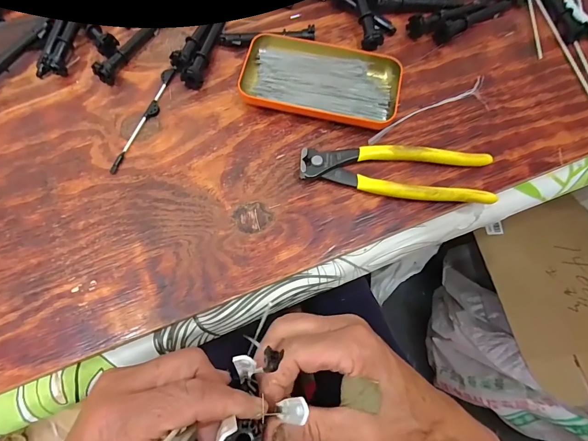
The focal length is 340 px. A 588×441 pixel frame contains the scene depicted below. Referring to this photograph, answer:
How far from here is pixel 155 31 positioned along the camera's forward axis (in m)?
0.343

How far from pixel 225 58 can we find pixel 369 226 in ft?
0.724

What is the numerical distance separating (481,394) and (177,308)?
857 mm

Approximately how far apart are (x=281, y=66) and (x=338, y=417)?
0.980 ft

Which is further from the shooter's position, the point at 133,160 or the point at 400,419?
the point at 133,160

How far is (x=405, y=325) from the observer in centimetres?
104.1

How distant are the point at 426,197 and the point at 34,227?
0.331 metres

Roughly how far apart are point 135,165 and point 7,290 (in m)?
0.142

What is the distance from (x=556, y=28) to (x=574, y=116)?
10.5 cm

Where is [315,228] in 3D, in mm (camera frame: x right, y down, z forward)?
(18, 6, 288)

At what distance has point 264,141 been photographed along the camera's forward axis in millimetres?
310

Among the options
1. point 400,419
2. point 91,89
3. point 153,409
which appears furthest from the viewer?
point 91,89

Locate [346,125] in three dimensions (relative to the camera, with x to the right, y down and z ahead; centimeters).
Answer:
(4.9, -9.0, 32.3)

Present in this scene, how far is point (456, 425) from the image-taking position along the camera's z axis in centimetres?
22.9

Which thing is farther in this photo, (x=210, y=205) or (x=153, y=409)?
(x=210, y=205)

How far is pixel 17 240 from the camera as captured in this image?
10.44 inches

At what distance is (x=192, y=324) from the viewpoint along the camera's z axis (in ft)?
0.881

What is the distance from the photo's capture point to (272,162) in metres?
0.304

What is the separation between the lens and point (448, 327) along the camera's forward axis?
2.833 ft

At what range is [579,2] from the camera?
0.391 metres

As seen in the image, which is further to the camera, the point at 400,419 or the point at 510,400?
the point at 510,400

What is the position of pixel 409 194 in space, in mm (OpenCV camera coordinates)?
(95, -22, 289)

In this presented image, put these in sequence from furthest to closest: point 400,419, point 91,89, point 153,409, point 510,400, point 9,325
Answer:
point 510,400
point 91,89
point 9,325
point 400,419
point 153,409
